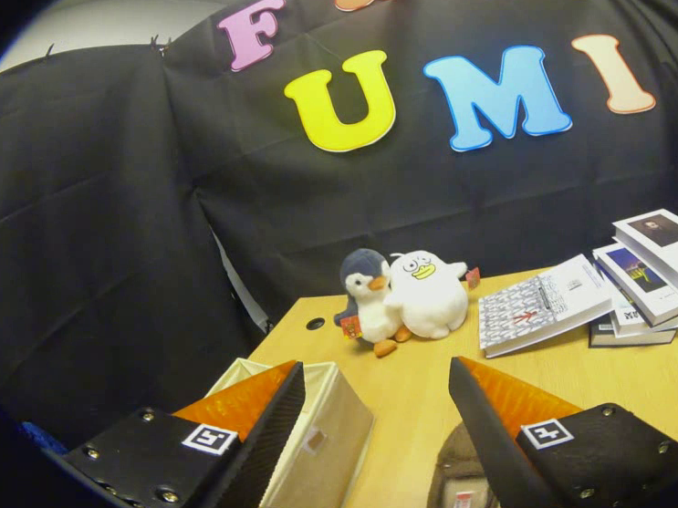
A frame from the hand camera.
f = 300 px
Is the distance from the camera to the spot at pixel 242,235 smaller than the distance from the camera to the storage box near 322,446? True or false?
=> False
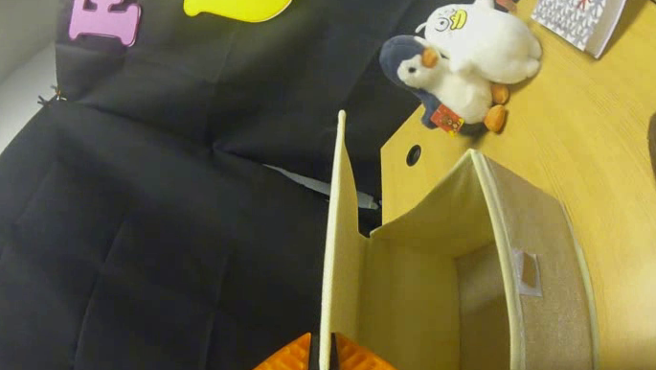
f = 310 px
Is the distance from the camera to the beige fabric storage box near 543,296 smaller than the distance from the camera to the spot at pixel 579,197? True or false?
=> True
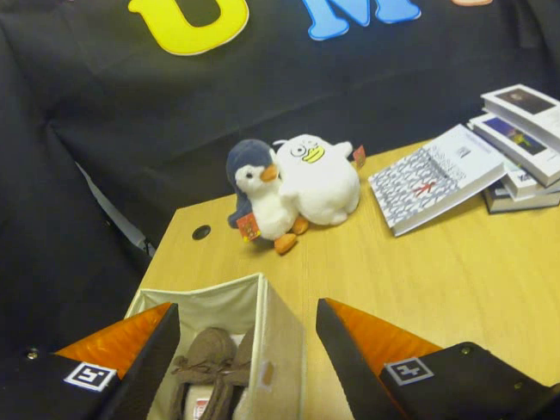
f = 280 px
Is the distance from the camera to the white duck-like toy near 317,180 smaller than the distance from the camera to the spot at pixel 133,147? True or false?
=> True
